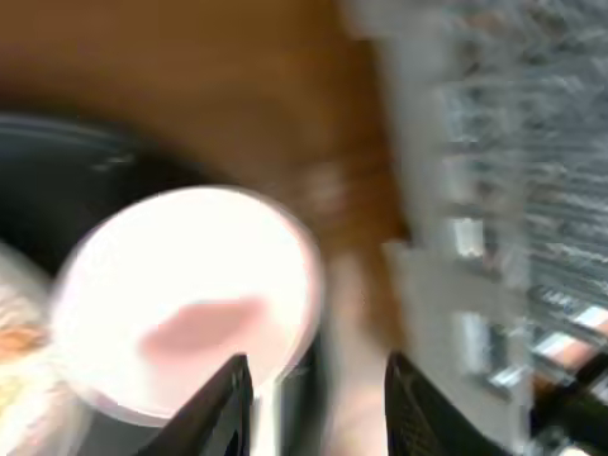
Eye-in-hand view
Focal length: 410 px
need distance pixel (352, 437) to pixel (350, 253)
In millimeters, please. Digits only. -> 166
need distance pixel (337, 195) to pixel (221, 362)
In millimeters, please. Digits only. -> 136
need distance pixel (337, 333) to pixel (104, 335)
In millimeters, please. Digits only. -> 164
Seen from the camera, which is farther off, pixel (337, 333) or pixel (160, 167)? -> pixel (337, 333)
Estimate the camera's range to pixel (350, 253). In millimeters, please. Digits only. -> 311
